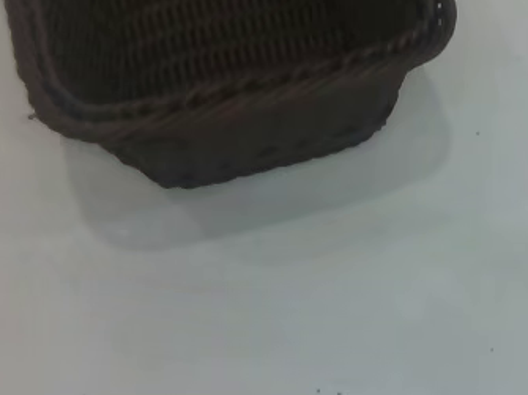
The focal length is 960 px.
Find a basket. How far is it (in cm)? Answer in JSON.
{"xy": [215, 27], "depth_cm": 55.6}
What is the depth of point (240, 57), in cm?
54.7
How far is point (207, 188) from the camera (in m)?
0.515
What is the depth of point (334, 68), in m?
0.425
